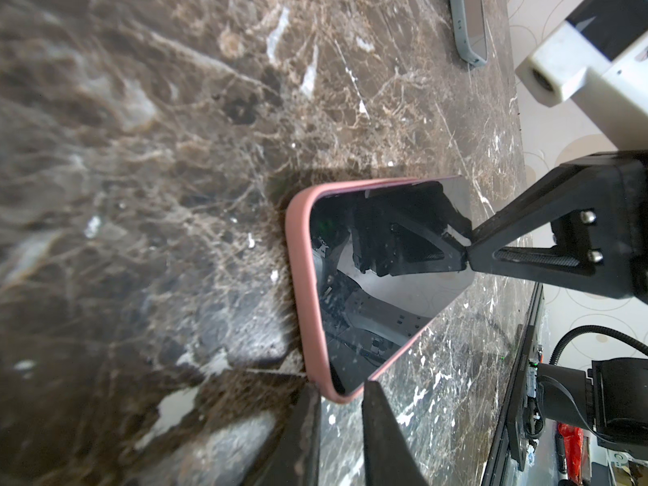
What's the depth of the spot at x=601, y=122 in this frame, in centimetres? Just the number.
14.7
Distance, the spot at x=462, y=391 to the spot at x=128, y=288, in centimetres? Just the number.
23.0
How much distance separates the camera from the spot at x=28, y=37, in centimetres? Just the number.
5.6
Of the two, the spot at x=128, y=288 and the spot at x=589, y=105, which is closest to the camera?
spot at x=128, y=288
Work out how far the spot at x=413, y=465 is from the camera's viewpoint. Report lengths in centimetres. Just the number.
5.9
Farther one, the spot at x=121, y=144 or the spot at x=462, y=391?
spot at x=462, y=391
Checking: how far is the spot at x=601, y=122 from the spot at x=413, y=465, in centimetres? Just the number.
20.0
Measure the straight-line distance from the spot at x=589, y=105 to the spot at x=28, y=37. Report lengths in centimetres. Just the number.
22.8
